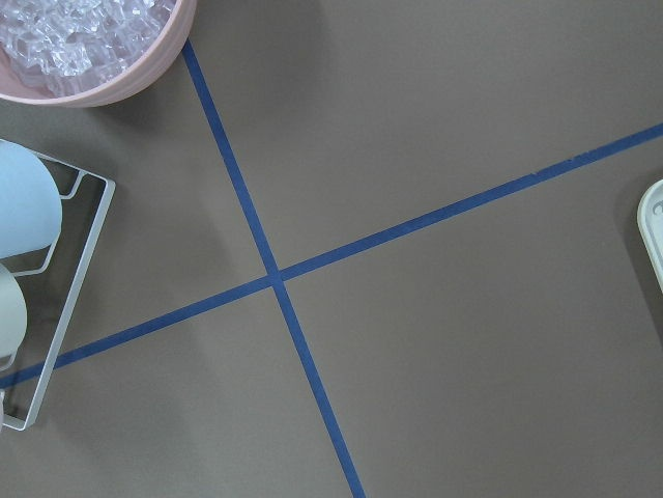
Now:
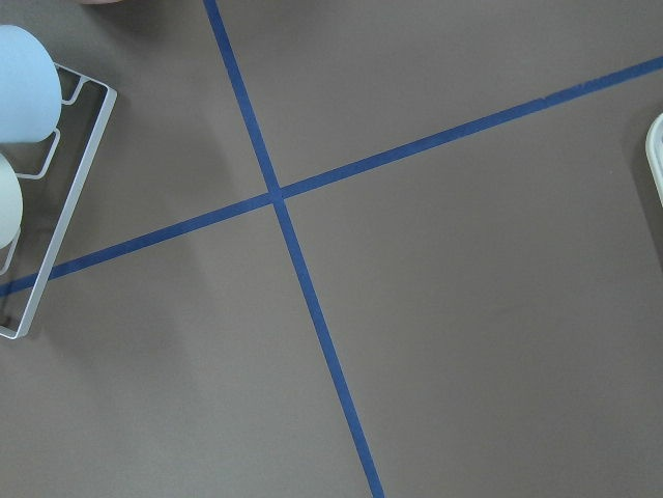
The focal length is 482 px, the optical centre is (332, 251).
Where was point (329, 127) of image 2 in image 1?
[325, 209]
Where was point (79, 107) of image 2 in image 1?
[78, 200]
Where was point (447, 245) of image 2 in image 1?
[445, 321]
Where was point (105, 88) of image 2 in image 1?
[103, 181]
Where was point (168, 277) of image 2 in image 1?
[171, 362]
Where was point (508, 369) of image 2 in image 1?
[511, 441]
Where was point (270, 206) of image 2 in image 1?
[270, 289]
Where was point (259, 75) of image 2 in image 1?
[254, 161]
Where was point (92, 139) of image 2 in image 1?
[92, 231]
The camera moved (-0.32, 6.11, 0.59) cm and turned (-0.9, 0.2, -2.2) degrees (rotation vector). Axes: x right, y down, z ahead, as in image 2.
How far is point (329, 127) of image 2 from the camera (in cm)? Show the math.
In image 1: (325, 209)
Lens distortion: small
Without the rotation = (325, 209) rotated by (0.9, -0.2, 2.2) degrees = (325, 201)
Disparity in y = 201 - 127 = 74 px
Pixels from centre = 201 - 251 = -50 px
Depth = (focal length * move down - pixels from centre * move ahead) / disparity = (482 * 6.11 - (-50) * 0.59) / 74 = (2945.02 - (-29.5)) / 74 = 2974.52 / 74 = 40.2 cm
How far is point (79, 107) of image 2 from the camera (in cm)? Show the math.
In image 1: (78, 200)
Lens distortion: small
Without the rotation = (78, 200) rotated by (0.9, -0.2, 2.2) degrees = (78, 182)
Disparity in y = 182 - 107 = 75 px
Pixels from centre = 182 - 251 = -69 px
Depth = (focal length * move down - pixels from centre * move ahead) / disparity = (482 * 6.11 - (-69) * 0.59) / 75 = (2945.02 - (-40.71)) / 75 = 2985.73 / 75 = 39.8 cm
